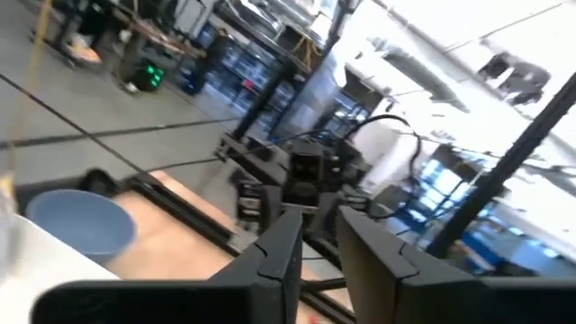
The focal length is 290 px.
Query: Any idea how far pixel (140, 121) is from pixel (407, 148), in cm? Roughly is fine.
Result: 387 cm.
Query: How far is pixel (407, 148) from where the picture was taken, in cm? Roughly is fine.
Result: 469 cm.
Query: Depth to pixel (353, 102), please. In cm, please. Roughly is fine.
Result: 468 cm.
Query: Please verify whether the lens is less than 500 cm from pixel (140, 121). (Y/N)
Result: Y.
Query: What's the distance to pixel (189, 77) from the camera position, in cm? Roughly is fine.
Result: 511 cm.
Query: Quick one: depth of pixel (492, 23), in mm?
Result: 3226 mm.
